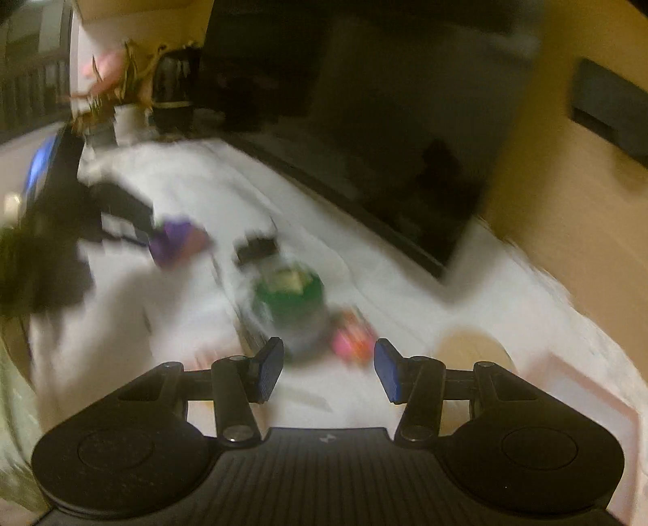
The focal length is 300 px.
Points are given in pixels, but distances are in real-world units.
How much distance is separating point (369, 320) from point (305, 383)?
0.375 feet

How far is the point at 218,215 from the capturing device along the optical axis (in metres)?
0.419

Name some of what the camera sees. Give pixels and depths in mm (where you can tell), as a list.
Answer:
- small pink toy [352,336]: 298 mm
- pink box [587,389]
- green-lidded jar [290,304]: 254 mm
- dark monitor [365,121]: 306 mm
- tan-lidded jar [472,348]: 216 mm
- plant pot [122,117]: 698 mm

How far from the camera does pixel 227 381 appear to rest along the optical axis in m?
0.078

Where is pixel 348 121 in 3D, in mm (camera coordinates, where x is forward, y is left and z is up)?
(322, -19, 175)

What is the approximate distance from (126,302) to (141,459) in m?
0.336

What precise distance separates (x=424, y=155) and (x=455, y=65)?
0.321 ft

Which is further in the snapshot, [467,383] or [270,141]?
[270,141]

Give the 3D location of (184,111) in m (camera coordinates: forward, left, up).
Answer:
(0.671, 0.400, 0.436)

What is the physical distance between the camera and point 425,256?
300 millimetres

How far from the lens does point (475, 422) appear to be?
0.058m

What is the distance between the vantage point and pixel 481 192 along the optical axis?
0.240 meters

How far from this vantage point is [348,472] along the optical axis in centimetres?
4.5

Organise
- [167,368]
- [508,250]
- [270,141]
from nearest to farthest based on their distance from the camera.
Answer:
1. [167,368]
2. [508,250]
3. [270,141]

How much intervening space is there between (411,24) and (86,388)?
0.485m

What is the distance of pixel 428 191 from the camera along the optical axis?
0.917ft

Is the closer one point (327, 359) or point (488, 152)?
point (488, 152)

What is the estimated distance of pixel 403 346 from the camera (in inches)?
13.03
